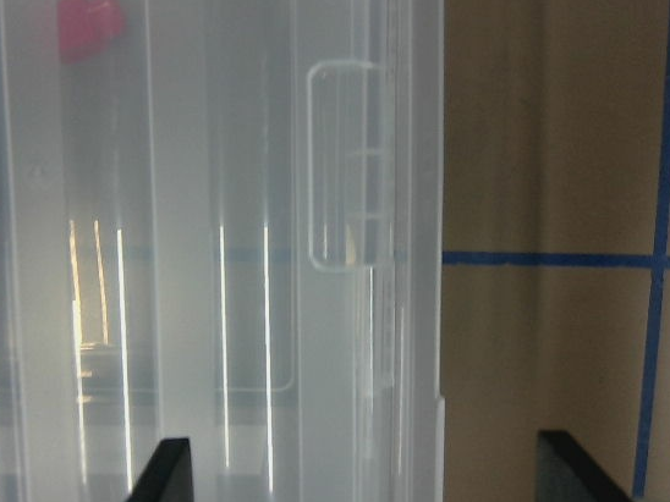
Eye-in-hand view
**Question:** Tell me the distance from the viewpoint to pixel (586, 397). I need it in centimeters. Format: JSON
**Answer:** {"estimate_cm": 44.7}

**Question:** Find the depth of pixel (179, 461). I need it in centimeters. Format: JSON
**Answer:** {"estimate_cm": 13.4}

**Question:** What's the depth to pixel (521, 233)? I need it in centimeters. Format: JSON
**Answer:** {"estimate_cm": 42.8}

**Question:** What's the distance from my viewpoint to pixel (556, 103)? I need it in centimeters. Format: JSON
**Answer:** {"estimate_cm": 41.7}

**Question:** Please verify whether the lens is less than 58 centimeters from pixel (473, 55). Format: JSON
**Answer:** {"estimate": true}

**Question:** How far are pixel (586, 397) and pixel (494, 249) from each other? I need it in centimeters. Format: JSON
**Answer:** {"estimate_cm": 13.8}

